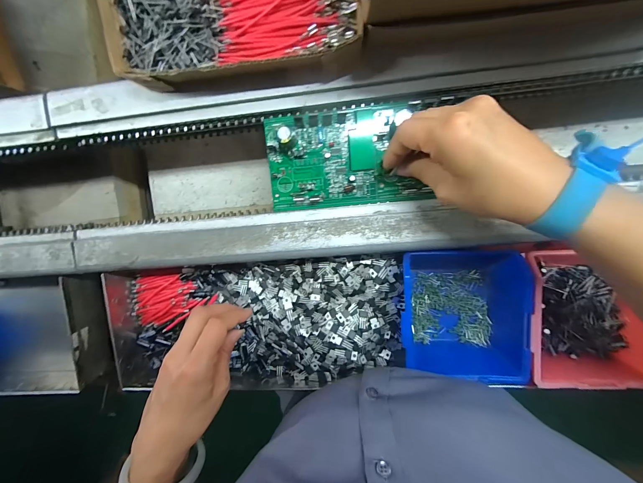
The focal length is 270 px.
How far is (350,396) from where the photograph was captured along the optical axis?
24.1 centimetres

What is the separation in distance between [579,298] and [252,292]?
368 mm

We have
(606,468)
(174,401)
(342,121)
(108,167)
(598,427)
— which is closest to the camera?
(606,468)

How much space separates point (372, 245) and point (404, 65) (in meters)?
0.172

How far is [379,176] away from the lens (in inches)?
10.94

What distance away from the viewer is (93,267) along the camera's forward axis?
0.310m

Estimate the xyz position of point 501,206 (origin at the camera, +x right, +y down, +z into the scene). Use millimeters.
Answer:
(122, -23, 183)

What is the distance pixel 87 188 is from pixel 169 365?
0.342 m

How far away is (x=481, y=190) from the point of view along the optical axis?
0.184 metres

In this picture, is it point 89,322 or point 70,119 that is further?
point 89,322

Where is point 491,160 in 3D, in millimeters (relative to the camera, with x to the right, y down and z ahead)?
(107, -51, 172)

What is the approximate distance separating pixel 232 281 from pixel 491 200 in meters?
0.296

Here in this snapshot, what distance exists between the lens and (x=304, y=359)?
0.326 meters

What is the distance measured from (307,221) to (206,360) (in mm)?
157

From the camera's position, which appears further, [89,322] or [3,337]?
[3,337]

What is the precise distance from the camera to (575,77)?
0.835ft

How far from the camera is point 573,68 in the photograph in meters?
0.249

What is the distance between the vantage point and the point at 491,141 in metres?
0.171

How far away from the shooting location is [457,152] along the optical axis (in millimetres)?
179

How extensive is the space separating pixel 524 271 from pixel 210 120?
0.352 m

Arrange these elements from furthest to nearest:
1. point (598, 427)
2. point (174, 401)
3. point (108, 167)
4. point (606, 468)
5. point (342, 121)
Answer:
point (108, 167) → point (598, 427) → point (342, 121) → point (174, 401) → point (606, 468)

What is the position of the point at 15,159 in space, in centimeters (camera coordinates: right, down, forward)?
(-41.2, -11.0, 36.6)

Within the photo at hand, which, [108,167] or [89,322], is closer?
[89,322]
